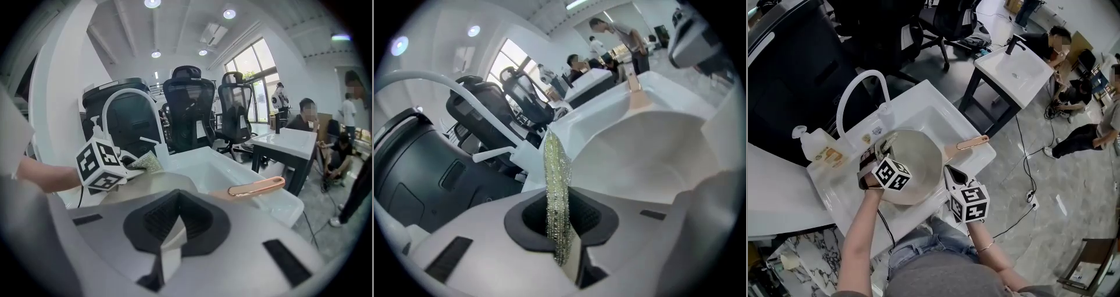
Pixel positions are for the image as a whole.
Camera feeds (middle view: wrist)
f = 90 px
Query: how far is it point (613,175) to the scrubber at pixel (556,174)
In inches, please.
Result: 7.5 inches
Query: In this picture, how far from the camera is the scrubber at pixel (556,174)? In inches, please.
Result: 3.1 inches.
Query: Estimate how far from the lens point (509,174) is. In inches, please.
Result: Point (509,174) sits about 22.4 inches away.
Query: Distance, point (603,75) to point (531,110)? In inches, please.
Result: About 31.7 inches.
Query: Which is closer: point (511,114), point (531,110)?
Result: Should be point (511,114).
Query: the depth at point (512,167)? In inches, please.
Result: I'd say 21.0 inches.
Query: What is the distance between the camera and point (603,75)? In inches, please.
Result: Around 18.6 inches.
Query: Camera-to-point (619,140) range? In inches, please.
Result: I'd estimate 7.2 inches.
